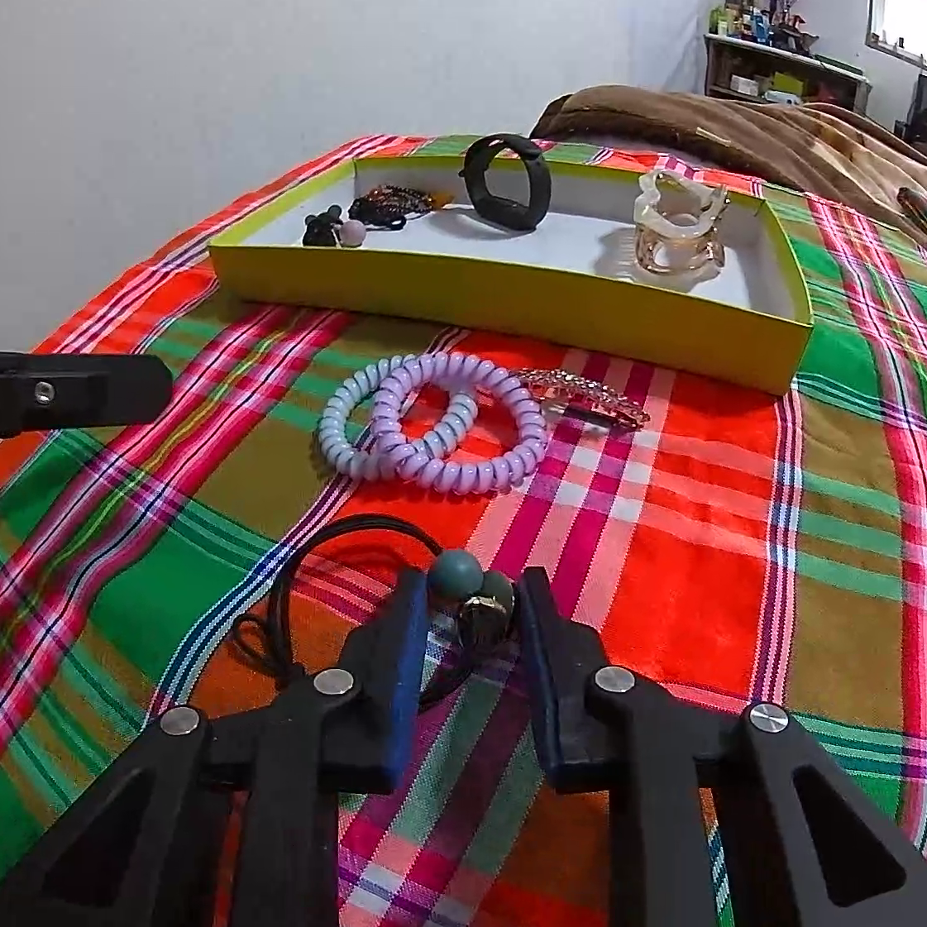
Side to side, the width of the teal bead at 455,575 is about 1.3 centimetres.
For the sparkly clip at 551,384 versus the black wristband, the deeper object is the black wristband.
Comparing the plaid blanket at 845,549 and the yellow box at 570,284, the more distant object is the yellow box.
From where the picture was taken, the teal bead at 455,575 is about 11.9 centimetres away.
